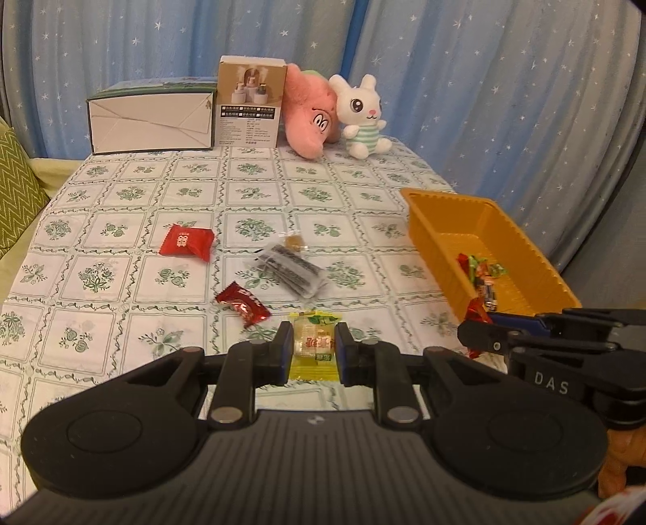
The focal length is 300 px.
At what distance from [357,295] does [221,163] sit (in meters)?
0.356

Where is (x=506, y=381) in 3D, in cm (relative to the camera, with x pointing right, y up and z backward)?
(5.2, -3.4, -6.5)

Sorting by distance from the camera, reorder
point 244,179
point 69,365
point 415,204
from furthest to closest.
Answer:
point 244,179, point 415,204, point 69,365

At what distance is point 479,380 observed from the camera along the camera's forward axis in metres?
0.074

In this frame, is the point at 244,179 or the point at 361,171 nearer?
the point at 244,179

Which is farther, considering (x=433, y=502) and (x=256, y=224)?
(x=256, y=224)

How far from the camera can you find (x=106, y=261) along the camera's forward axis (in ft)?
1.002

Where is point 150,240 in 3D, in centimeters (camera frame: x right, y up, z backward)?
(-21.1, 1.9, -34.6)

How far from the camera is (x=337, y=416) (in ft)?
0.198

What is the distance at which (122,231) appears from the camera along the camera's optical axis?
347 mm

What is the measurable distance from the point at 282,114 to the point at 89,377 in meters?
0.602

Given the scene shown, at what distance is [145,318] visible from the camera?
0.267 meters

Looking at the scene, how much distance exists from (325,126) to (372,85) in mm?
152

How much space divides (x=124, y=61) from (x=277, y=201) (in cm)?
78.9

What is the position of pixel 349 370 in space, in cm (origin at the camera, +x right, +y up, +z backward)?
(1.2, -3.9, -9.7)

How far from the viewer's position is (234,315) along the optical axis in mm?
295

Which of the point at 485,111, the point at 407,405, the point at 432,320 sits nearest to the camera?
the point at 407,405

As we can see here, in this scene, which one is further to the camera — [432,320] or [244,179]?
[244,179]

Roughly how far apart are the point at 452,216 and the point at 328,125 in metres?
0.328

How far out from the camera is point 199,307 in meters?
0.293

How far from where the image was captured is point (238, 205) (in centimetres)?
43.0

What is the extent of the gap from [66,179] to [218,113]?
79.0 centimetres

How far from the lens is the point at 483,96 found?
2.455ft
